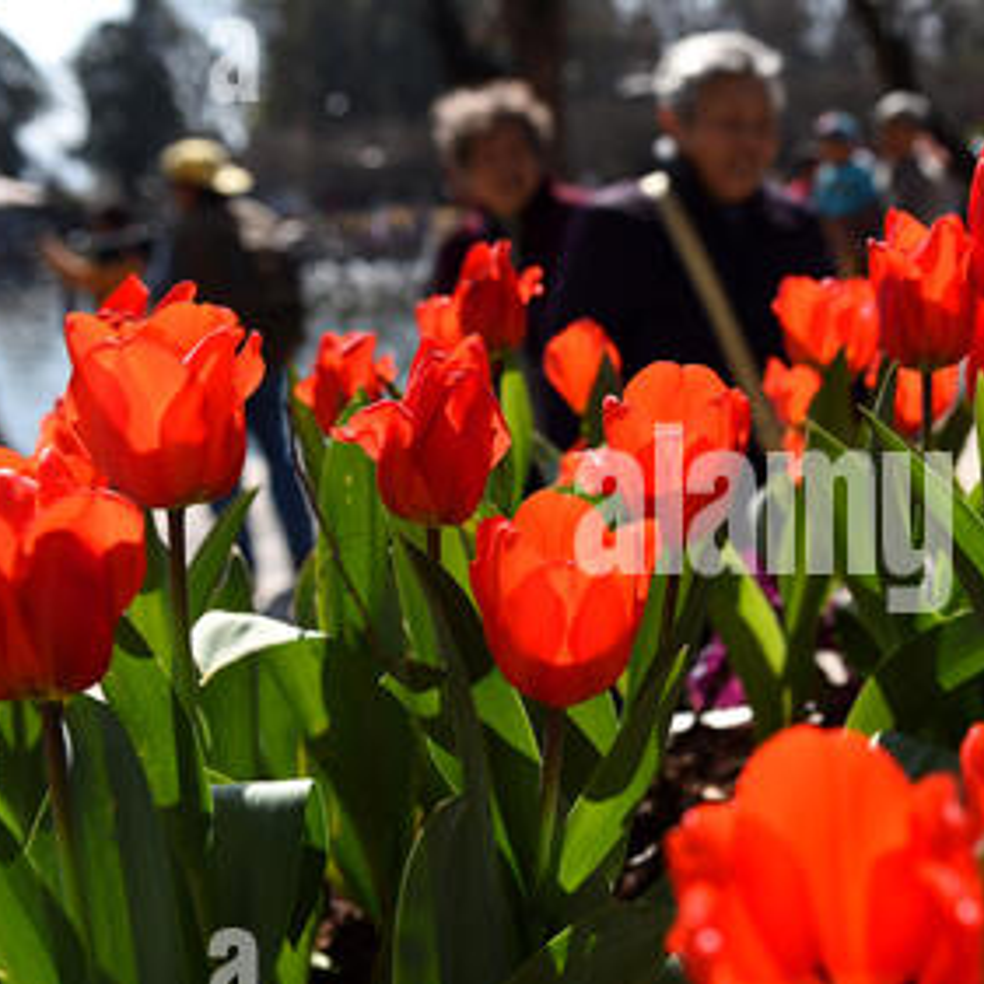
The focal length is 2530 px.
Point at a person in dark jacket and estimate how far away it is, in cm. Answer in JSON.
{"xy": [716, 204], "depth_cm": 385.7}
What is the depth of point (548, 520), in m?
1.80
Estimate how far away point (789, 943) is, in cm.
147.0
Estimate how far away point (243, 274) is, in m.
5.42
